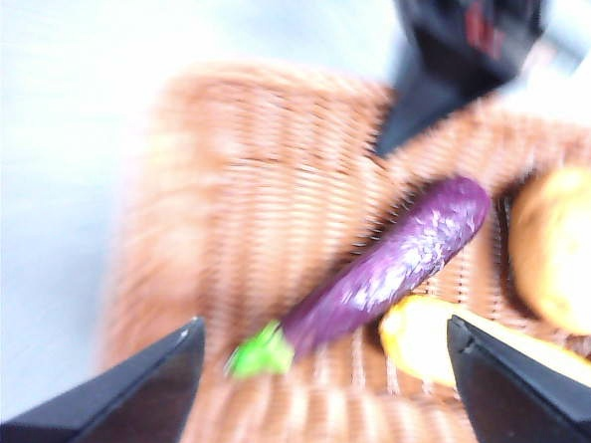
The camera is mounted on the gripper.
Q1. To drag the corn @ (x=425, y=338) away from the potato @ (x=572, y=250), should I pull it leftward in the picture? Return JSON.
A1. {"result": "yes"}

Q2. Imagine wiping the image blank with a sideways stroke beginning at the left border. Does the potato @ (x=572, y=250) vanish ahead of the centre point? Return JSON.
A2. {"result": "no"}

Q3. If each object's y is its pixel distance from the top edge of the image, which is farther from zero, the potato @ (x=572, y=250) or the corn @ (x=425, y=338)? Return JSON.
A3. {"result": "the corn"}

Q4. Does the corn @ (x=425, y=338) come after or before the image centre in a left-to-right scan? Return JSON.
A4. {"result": "after"}

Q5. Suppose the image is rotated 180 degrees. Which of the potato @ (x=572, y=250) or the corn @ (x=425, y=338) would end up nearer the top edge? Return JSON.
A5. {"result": "the corn"}

